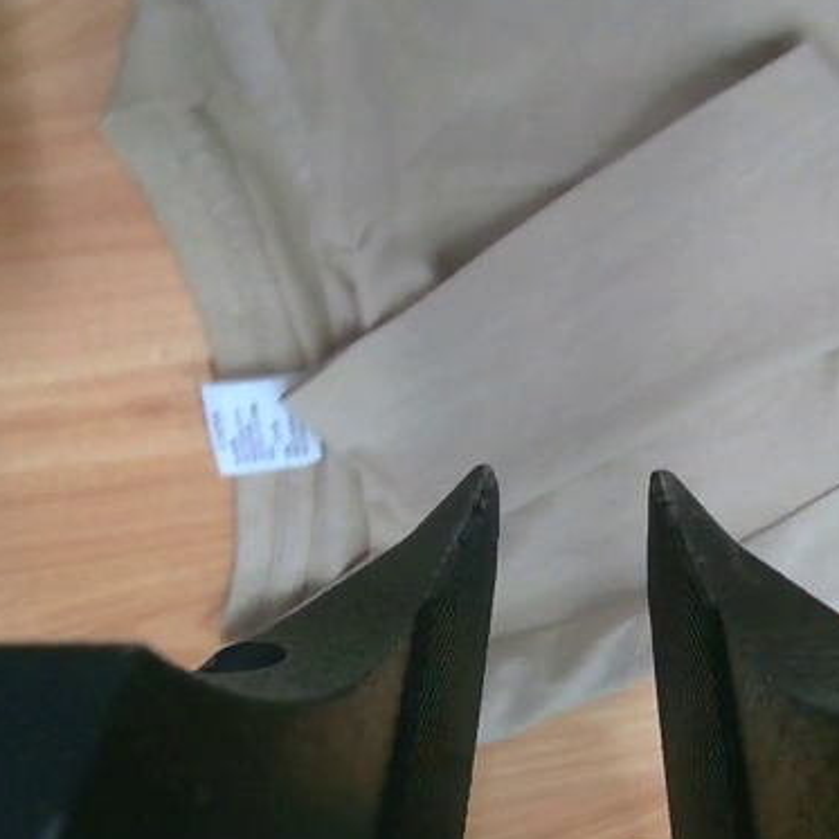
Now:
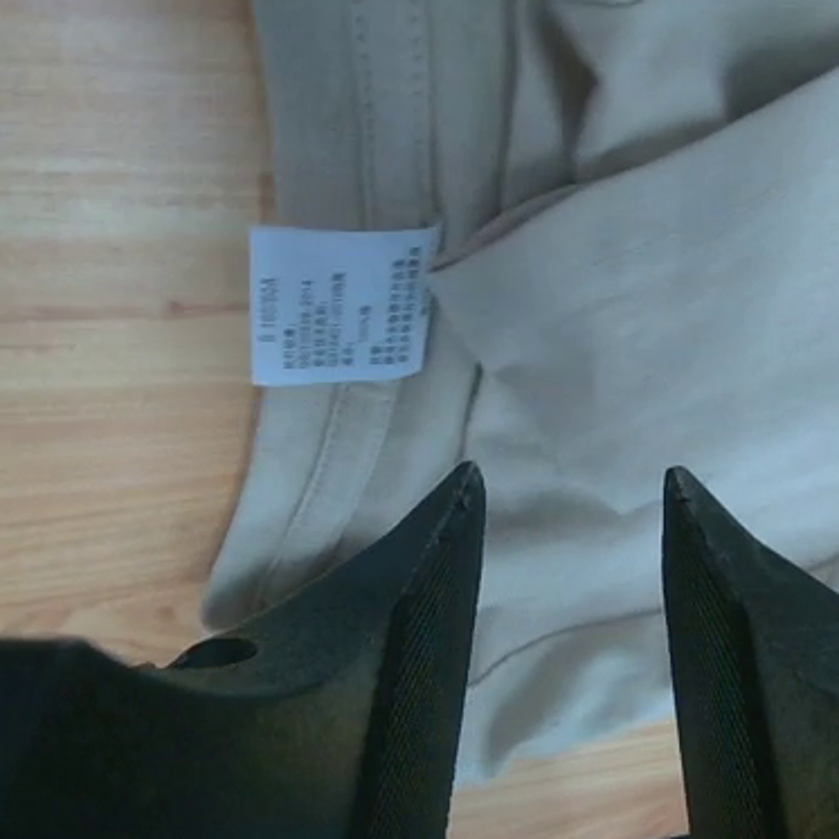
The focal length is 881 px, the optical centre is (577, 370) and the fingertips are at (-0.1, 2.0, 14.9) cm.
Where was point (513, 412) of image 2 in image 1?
[379, 484]
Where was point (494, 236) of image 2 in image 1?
[322, 368]
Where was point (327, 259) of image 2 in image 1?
[246, 397]
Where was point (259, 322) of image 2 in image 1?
[215, 438]
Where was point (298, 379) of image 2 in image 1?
[245, 470]
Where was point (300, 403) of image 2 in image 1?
[259, 488]
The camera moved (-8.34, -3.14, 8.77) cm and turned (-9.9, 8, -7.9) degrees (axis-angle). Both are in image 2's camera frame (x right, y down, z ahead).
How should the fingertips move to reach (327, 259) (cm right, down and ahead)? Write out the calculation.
In image 1: (246, 397)
Lens distortion: small
Corrected for the turn = (246, 397) rotated by (9.9, -8, 7.9) degrees = (101, 182)
Parallax in x = 101 − 327 = -226 px
Pixels from centre = 101 − 577 = -476 px
Depth = (focal length × move right − pixels from centre × move ahead) ÷ parallax = (881 × (-8.34) − (-476) × 8.77) ÷ (-226) = (-7347.54 − (-4174.52)) ÷ (-226) = -3173.02 ÷ (-226) = 14.0 cm
Right of the camera = (x − centre x) × depth ÷ focal length = (327 − 577) × 14.0 ÷ 881 = -4.0 cm
Down from the camera = (y − centre y) × depth ÷ focal length = (259 − 370) × 14.0 ÷ 881 = -1.8 cm
From the fingertips = (right, down, depth) − fingertips = (-4.0, -1.8, 14.0) − (-0.1, 2.0, 14.9) = (-3.9, -3.8, -0.9) cm
Between the fingers? no
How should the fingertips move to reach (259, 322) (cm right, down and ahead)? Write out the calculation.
In image 1: (215, 438)
Lens distortion: small
Corrected for the turn = (215, 438) rotated by (9.9, -8, 7.9) degrees = (63, 221)
Parallax in x = 63 − 259 = -196 px
Pixels from centre = 63 − 577 = -514 px
Depth = (focal length × move right − pixels from centre × move ahead) ÷ parallax = (881 × (-8.34) − (-514) × 8.77) ÷ (-196) = (-7347.54 − (-4507.78)) ÷ (-196) = -2839.76 ÷ (-196) = 14.5 cm
Right of the camera = (x − centre x) × depth ÷ focal length = (259 − 577) × 14.5 ÷ 881 = -5.2 cm
Down from the camera = (y − centre y) × depth ÷ focal length = (322 − 370) × 14.5 ÷ 881 = -0.8 cm
From the fingertips = (right, down, depth) − fingertips = (-5.2, -0.8, 14.5) − (-0.1, 2.0, 14.9) = (-5.1, -2.8, -0.4) cm
Between the fingers? no
